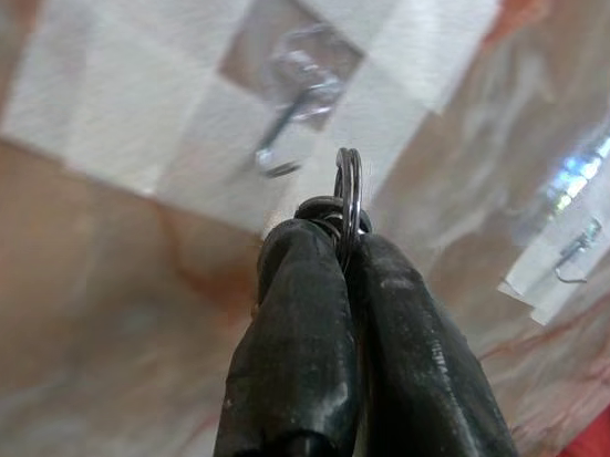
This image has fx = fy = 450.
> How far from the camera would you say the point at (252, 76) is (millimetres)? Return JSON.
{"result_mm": 108}
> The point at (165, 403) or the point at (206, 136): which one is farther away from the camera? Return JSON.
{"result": "point at (165, 403)"}
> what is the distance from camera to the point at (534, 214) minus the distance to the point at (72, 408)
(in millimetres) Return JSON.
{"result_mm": 70}
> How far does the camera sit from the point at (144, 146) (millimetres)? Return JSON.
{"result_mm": 104}
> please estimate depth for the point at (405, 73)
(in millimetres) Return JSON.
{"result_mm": 129}
